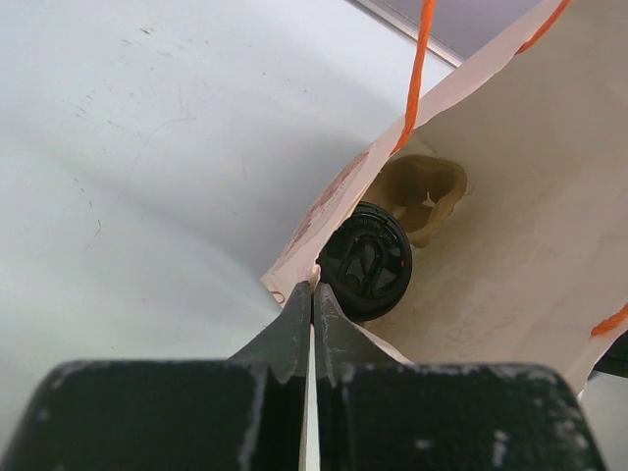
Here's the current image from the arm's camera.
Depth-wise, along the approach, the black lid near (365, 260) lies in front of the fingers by 8.0 centimeters.
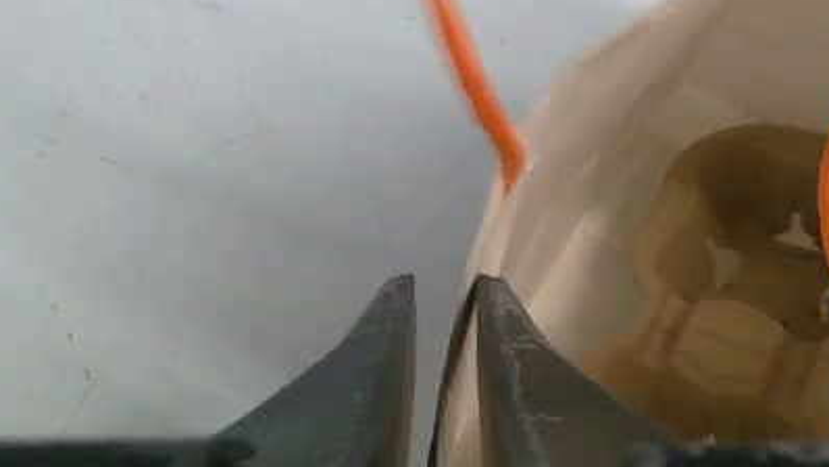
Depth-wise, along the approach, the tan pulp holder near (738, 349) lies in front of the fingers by 7.1 centimeters.
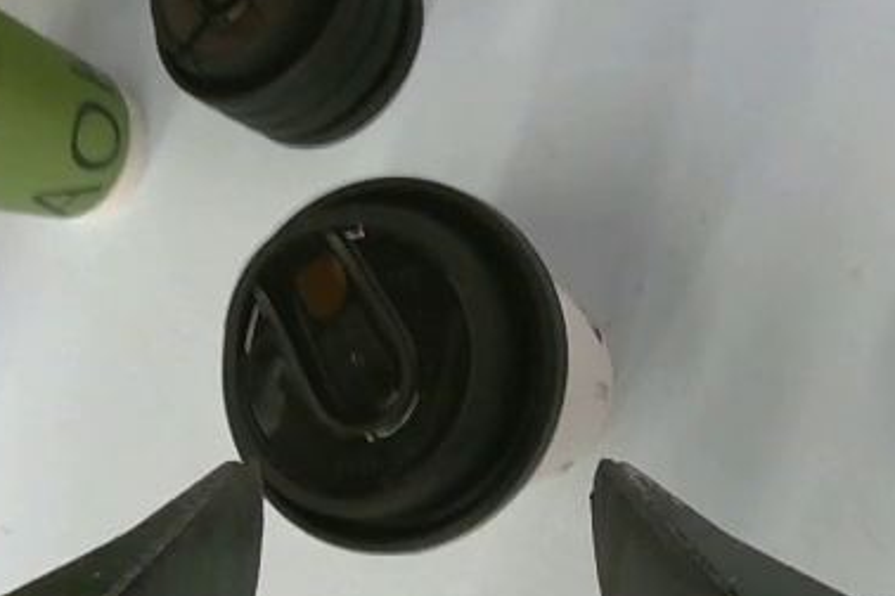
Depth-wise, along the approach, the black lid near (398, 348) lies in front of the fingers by 5.2 centimeters.
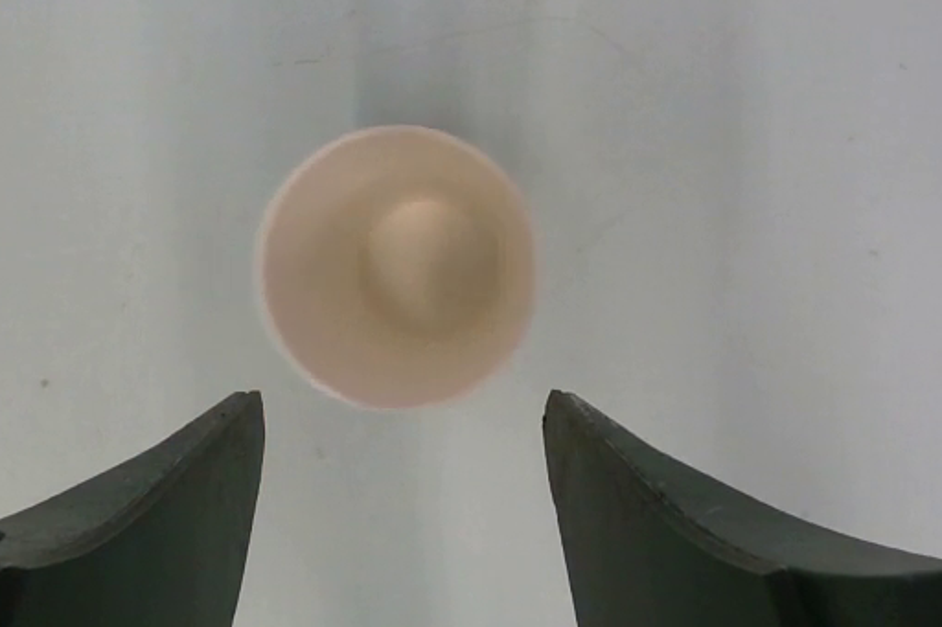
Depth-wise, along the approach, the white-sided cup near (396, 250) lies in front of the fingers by 15.2 centimeters.
